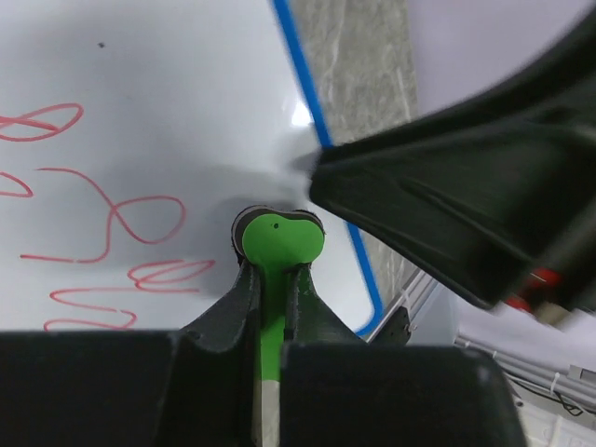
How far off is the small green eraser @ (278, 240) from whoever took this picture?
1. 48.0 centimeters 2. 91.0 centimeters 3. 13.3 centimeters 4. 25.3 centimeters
3

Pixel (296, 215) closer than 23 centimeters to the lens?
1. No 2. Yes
2

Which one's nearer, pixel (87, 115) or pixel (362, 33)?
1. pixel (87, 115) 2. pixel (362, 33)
1

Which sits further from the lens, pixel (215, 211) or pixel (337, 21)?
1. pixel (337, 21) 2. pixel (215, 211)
1

